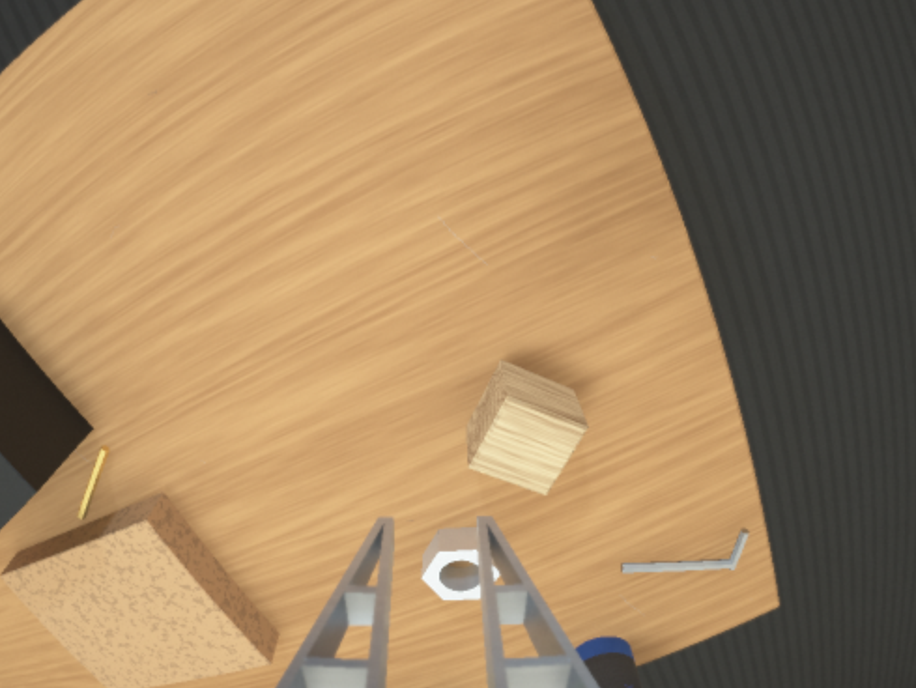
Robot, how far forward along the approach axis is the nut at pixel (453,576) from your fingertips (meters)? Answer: The axial distance from the jaws to the nut at pixel (453,576) is 0.154 meters.
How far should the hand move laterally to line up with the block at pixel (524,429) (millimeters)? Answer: The side-to-side move that centers the gripper on the block at pixel (524,429) is 39 millimeters to the right.
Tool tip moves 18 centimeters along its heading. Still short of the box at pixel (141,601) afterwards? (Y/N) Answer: N
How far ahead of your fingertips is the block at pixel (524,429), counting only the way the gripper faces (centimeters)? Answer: The gripper's remaining advance to be level with the block at pixel (524,429) is 12.1 centimeters.
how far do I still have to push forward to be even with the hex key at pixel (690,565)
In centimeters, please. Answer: The gripper's remaining advance to be level with the hex key at pixel (690,565) is 15.4 centimeters.
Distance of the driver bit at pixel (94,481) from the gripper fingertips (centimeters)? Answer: Measured at the fingertips, my distance to the driver bit at pixel (94,481) is 28.4 centimeters.
